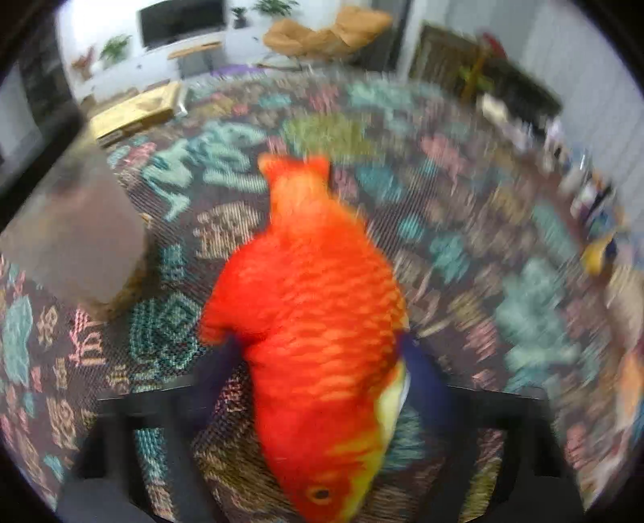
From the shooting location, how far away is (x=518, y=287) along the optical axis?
0.162 m

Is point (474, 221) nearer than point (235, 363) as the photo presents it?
No

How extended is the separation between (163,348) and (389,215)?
18.2 cm

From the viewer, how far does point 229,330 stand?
100 mm

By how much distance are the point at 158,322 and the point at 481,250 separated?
0.245 metres

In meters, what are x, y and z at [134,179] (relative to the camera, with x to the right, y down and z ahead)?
(-0.181, -0.085, 0.185)

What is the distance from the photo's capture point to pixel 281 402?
3.41 inches

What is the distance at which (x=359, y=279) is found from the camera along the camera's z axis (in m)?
0.110

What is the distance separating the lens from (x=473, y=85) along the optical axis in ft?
3.737

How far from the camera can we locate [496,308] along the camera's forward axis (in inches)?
5.97

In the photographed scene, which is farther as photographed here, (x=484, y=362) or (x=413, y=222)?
(x=413, y=222)

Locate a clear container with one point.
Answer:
(69, 241)

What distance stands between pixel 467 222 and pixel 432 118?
0.678ft

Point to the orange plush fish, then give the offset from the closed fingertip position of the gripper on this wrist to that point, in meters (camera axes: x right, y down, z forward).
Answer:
(318, 318), offset (-0.001, -0.016, -0.034)

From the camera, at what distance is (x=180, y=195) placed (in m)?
0.177

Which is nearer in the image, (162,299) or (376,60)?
(162,299)

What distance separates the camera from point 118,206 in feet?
0.316

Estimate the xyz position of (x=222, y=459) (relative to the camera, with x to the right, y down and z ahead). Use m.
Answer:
(-0.050, 0.100, 0.093)

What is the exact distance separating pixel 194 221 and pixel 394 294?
145 mm
